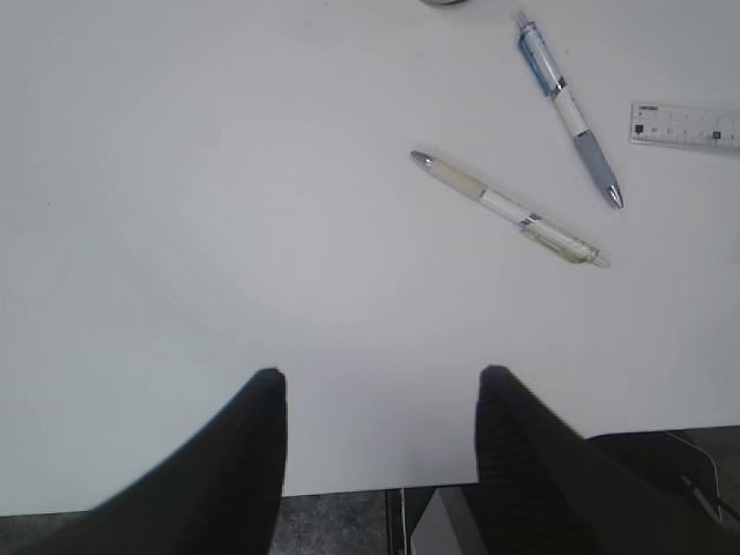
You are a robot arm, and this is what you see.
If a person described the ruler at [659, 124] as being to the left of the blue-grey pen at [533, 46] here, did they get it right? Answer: no
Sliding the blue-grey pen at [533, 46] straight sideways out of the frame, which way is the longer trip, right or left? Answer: left
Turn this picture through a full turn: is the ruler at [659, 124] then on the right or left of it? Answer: right
